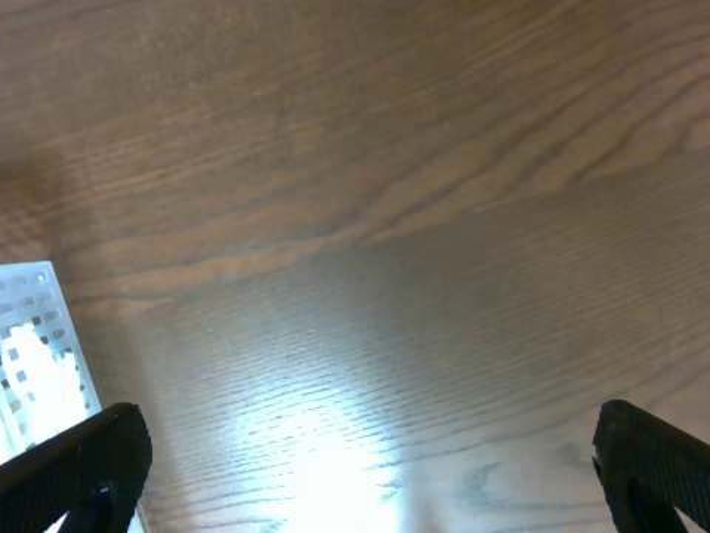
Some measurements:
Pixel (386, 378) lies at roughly 34.1 cm from the camera.
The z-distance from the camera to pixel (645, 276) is 32.5 cm.
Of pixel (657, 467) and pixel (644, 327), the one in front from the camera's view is pixel (657, 467).
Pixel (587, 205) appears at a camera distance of 32.0 cm.
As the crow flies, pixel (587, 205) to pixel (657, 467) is 27.8 cm.
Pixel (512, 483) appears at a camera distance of 34.9 cm.
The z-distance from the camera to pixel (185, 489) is 35.7 cm.
